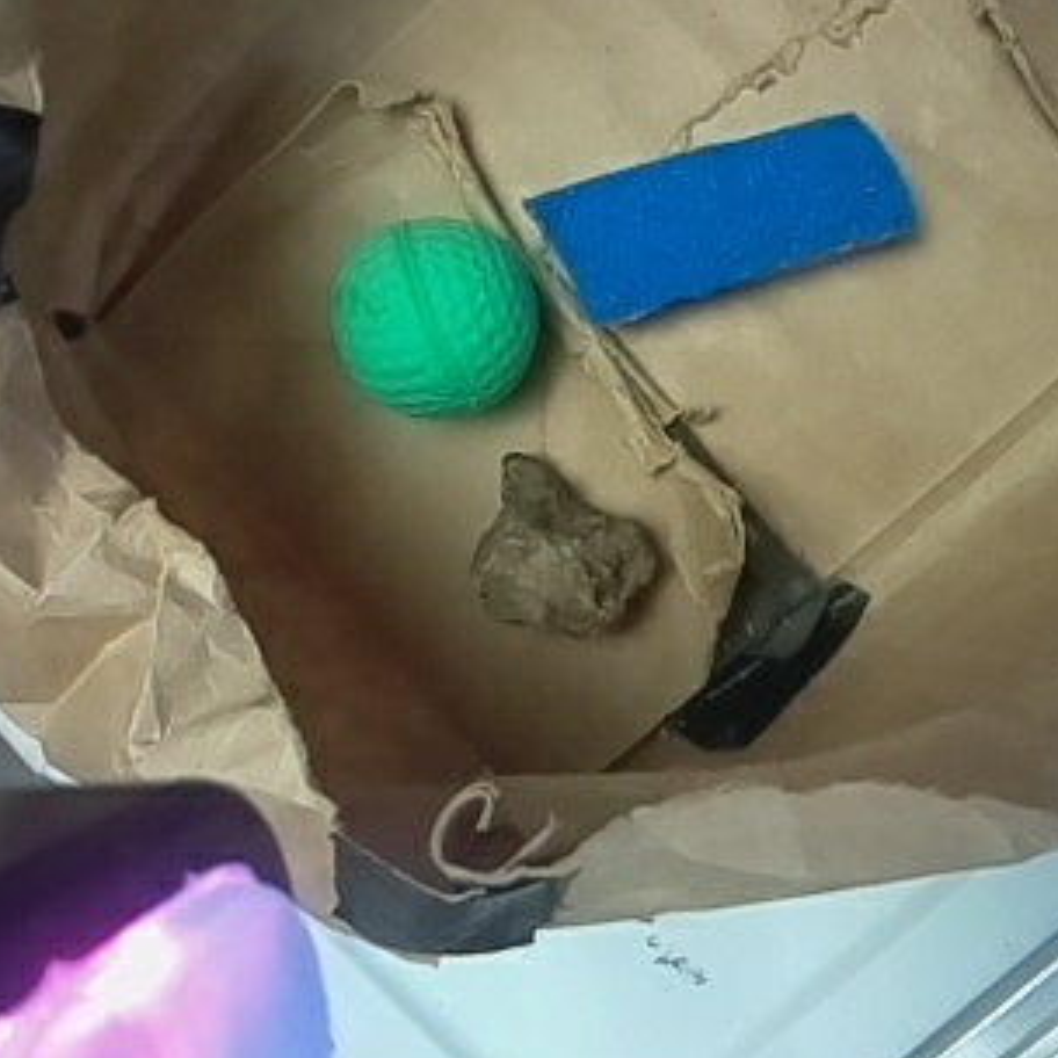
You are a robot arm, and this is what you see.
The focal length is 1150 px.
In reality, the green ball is 3.9 cm wide.
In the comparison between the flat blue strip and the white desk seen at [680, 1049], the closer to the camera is the flat blue strip.
